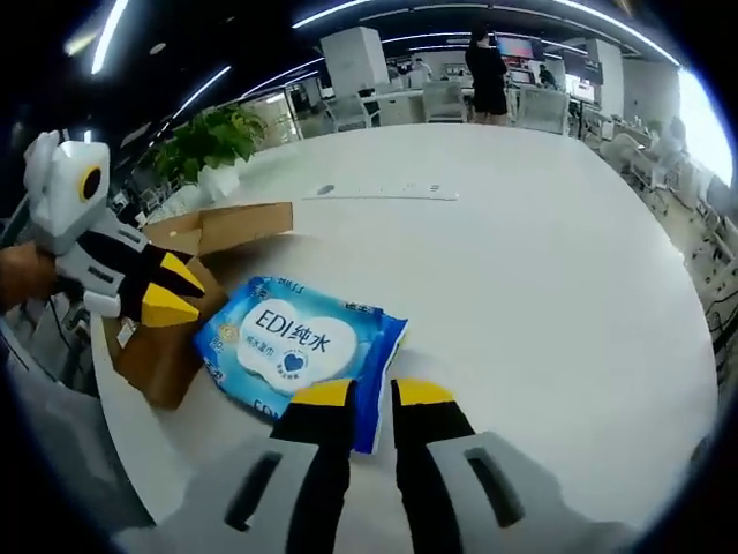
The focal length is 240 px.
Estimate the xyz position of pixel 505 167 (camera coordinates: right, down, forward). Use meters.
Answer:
(0.268, -0.208, 0.393)

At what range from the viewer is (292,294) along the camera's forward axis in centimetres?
21.3

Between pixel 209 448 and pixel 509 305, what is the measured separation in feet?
1.012

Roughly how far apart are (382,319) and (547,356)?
0.141 meters

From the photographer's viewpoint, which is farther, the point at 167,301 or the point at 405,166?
the point at 405,166

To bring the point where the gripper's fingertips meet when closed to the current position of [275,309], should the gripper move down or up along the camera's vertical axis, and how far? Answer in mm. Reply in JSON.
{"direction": "up", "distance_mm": 23}

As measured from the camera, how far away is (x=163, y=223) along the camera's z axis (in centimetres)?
35.7

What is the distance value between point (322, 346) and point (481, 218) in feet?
0.828

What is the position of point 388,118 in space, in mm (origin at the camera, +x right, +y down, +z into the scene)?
(221, -1884, 2516)

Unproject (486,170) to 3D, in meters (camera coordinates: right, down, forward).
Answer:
(0.221, -0.196, 0.395)

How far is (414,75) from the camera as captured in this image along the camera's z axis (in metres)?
3.851

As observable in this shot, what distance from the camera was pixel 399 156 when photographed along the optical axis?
1.711ft

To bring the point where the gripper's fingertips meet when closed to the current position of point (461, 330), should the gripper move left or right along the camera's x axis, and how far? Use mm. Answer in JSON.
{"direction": "right", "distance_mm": 66}

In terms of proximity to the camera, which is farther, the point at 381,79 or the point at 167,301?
the point at 381,79

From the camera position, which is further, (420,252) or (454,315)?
(420,252)

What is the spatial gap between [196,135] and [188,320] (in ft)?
2.100

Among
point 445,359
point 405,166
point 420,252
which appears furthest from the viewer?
point 405,166

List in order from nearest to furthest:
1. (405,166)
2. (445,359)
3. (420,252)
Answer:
(445,359)
(420,252)
(405,166)

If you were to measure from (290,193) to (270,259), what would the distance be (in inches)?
9.25

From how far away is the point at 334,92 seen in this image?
429.8cm

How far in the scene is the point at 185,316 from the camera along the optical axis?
13.9 centimetres

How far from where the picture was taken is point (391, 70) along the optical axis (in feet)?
13.682

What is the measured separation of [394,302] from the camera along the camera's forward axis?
22.7 centimetres

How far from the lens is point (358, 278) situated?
25.9 cm

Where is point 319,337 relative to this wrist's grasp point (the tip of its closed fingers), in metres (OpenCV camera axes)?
(-0.049, -0.007, 0.048)

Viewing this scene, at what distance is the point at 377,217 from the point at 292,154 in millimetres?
698

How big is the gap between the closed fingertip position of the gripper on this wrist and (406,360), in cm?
5.9
